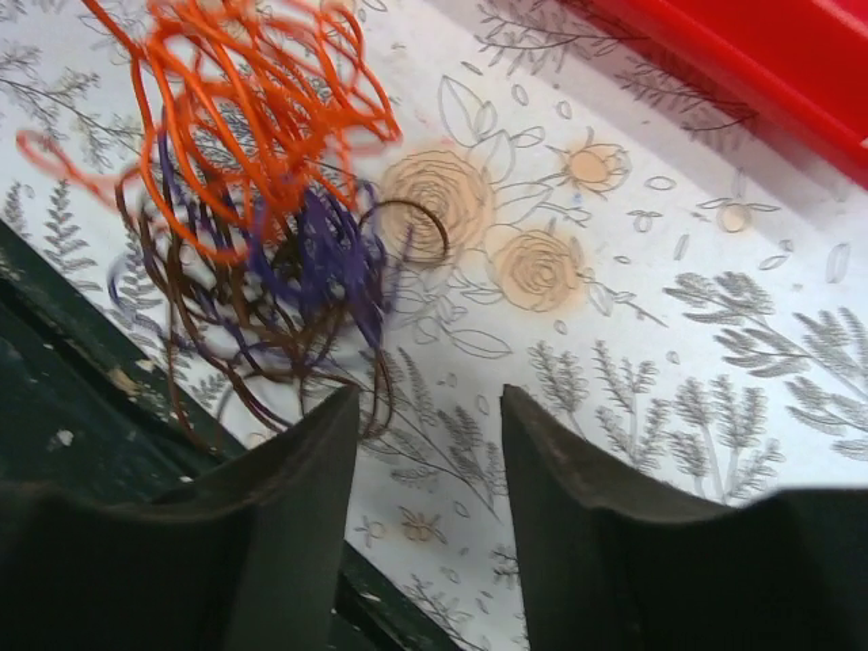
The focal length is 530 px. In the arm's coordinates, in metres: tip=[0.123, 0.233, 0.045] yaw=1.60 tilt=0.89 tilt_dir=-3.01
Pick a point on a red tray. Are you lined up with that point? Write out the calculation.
Red tray: pixel (791, 57)
Where the gripper would land if lowered vertically: (443, 389)
Offset right in the picture ≈ 0.094 m
Offset up in the picture ≈ 0.088 m
Picture right, in the arm's axes = (cos(yaw), sin(yaw)) = (cos(1.60), sin(1.60)) = (-0.029, 1.000)
Picture up, in the arm's axes = (-sin(yaw), cos(yaw)) = (-1.000, -0.029)
Move = offset right · picture right + offset up · picture up = 0.094 · (-0.029, 1.000) + 0.088 · (-1.000, -0.029) = (-0.091, 0.091) m
Target = tip + move = (0.123, 0.233) + (-0.091, 0.091) = (0.032, 0.324) m
Distance to move = √((-0.091)² + 0.091²) = 0.129 m
Lined up (within 0.02 m)? 0.129 ≥ 0.02, so no
